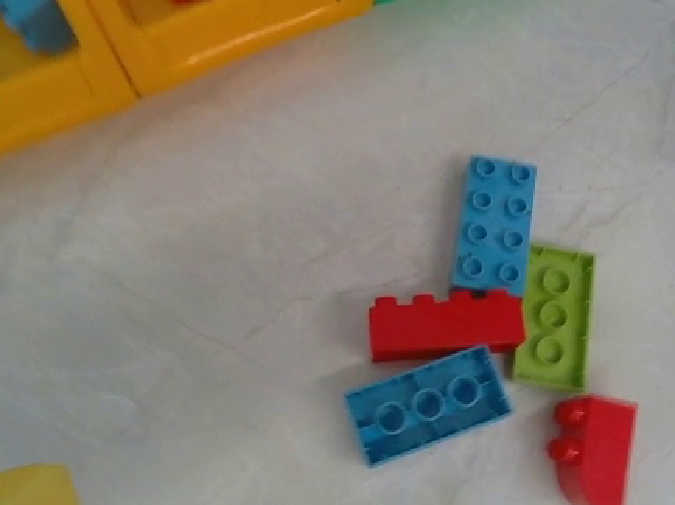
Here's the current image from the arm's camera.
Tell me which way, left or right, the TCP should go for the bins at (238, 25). For the bins at (238, 25), it's left.
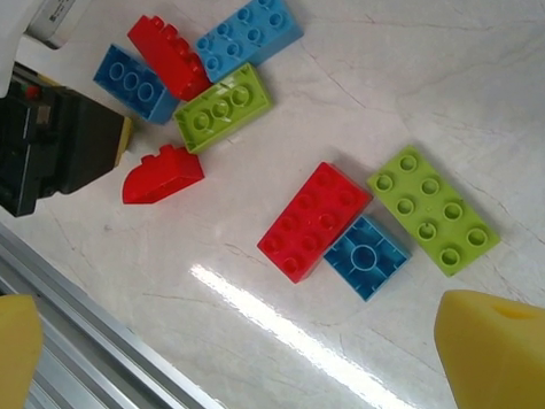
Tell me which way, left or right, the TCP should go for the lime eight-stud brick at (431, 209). For the lime eight-stud brick at (431, 209), it's right.
